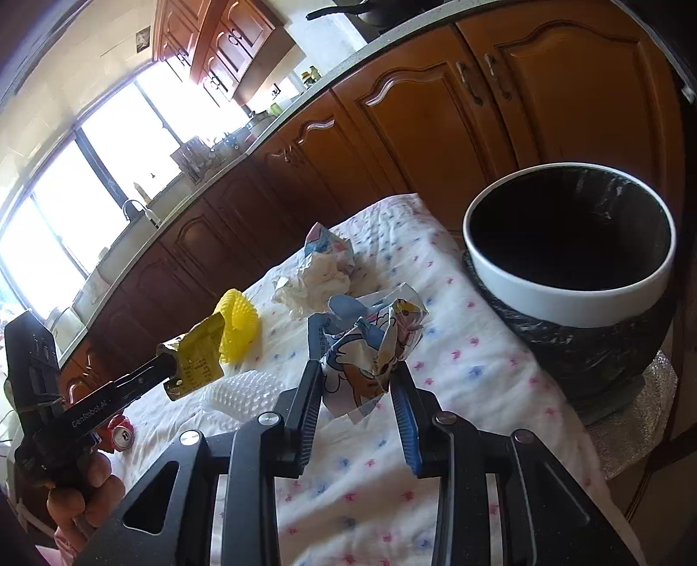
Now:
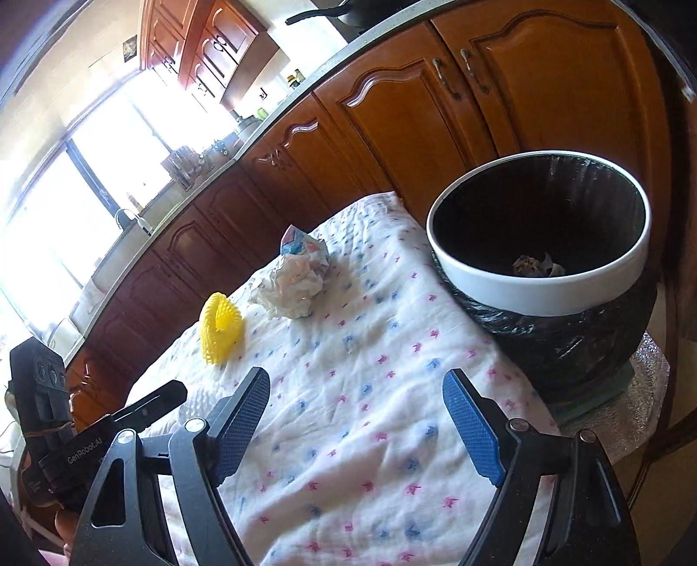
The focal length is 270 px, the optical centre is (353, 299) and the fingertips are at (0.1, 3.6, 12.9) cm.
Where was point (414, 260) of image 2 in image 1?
[449, 265]
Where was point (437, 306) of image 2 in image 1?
[476, 314]
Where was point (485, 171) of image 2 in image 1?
[515, 179]
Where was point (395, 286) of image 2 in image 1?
[430, 291]
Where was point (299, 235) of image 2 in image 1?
[325, 234]
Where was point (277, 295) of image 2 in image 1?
[305, 295]
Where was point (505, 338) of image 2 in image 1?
[541, 348]
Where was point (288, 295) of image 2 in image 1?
[315, 296]
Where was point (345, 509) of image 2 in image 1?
[382, 520]
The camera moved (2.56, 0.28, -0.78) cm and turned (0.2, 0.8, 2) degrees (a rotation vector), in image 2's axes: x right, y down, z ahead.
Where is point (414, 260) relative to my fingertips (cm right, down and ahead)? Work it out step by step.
Same point in image 1: (449, 265)
Lens distortion: too large to triangulate
Depth by eye ≈ 23.4 cm
Right of the camera = (x - centre x) × depth / focal length = (414 - 353) × 23.4 / 270 = 5.3 cm
Down from the camera = (y - centre y) × depth / focal length = (260 - 299) × 23.4 / 270 = -3.4 cm
Offset = (right, down, depth) - fingertips = (5.3, -3.4, 23.4) - (0.1, 3.6, 12.9) = (5.2, -7.0, 10.5) cm
Between the fingers? no
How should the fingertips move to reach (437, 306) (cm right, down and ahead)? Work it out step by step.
Same point in image 1: (476, 314)
Lens distortion: too large to triangulate
Depth by eye ≈ 19.1 cm
Right of the camera ≈ 6.1 cm
Down from the camera ≈ 0.5 cm
Offset = (right, down, depth) - fingertips = (6.1, 0.5, 19.1) - (0.1, 3.6, 12.9) = (6.0, -3.1, 6.2) cm
Between the fingers? no
